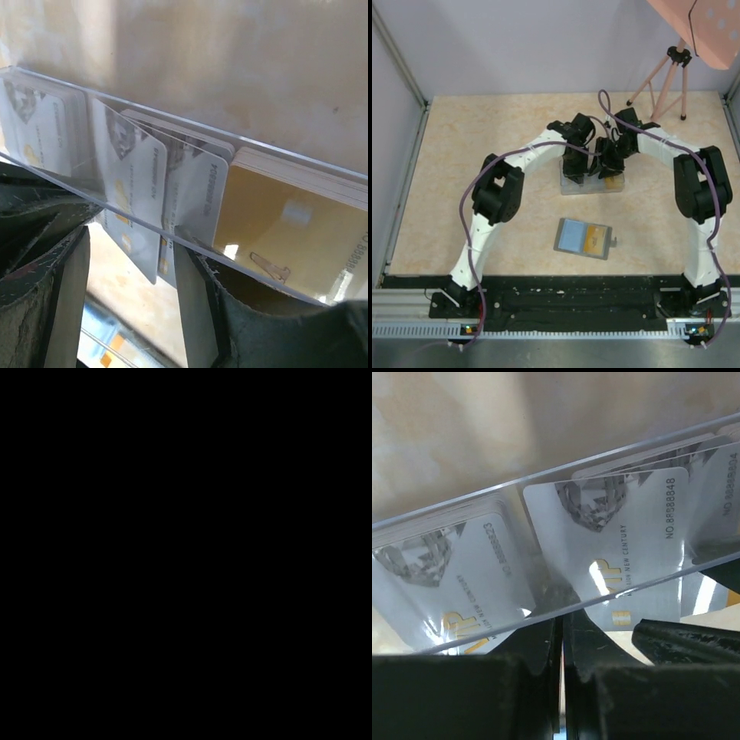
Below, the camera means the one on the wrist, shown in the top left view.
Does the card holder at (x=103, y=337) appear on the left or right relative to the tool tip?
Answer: Left, no doubt.
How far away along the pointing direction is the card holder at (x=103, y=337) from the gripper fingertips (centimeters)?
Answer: 0.6 cm.
